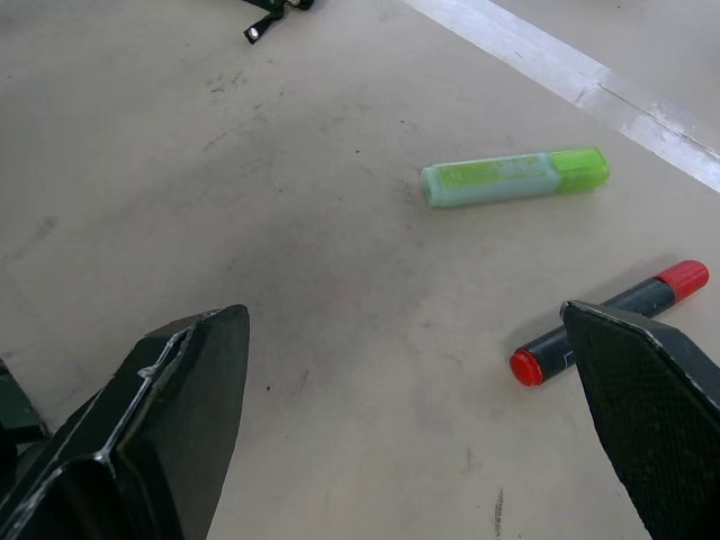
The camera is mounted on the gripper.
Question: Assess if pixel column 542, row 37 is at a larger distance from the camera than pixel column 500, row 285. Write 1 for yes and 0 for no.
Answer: 1

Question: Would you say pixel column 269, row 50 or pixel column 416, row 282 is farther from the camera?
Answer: pixel column 269, row 50

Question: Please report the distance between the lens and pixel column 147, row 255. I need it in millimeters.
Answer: 215

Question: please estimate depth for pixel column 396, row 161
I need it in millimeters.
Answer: 240

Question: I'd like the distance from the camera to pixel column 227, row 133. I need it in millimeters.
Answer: 253

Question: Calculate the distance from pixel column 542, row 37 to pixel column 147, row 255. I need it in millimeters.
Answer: 280

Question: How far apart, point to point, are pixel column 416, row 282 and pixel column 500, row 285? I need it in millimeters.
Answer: 39

